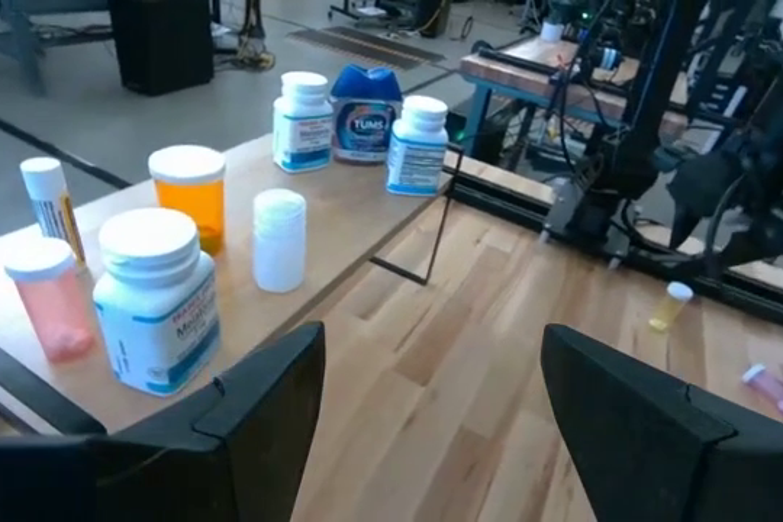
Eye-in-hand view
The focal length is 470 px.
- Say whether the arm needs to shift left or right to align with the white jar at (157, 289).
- Confirmed: left.
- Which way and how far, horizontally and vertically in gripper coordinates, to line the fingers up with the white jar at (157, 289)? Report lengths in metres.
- Move the gripper 0.116 metres left and 0.024 metres down.
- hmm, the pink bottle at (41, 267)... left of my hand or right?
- I'm going with left.
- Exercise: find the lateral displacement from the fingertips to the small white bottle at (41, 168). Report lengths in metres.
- 0.206 metres left or so.
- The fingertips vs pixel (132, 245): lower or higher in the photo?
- The fingertips are lower in the photo.
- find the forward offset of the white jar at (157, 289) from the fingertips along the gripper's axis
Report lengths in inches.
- Close to 3.5 inches.
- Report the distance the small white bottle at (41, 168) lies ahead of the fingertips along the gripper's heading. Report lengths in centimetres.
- That'd be 15.8 centimetres.
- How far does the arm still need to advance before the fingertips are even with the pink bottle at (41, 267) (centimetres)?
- 9.9 centimetres more.
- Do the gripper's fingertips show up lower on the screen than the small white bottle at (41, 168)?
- Yes.
